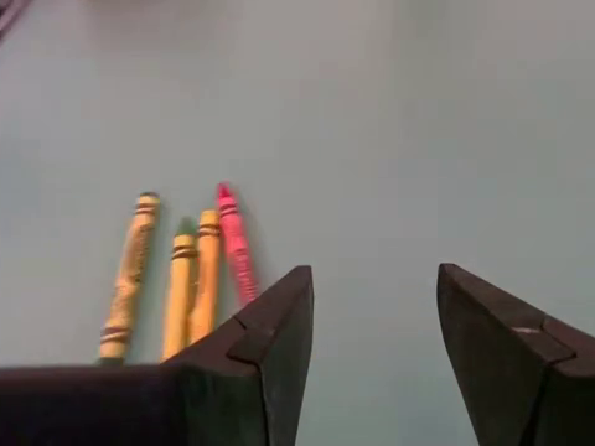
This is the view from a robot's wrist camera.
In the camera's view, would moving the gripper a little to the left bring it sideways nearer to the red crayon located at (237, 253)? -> yes
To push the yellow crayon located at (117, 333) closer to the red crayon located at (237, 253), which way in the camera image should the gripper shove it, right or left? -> right
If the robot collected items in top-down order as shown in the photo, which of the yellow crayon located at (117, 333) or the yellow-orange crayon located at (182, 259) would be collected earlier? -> the yellow-orange crayon
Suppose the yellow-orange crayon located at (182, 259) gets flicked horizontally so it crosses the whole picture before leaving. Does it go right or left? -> right
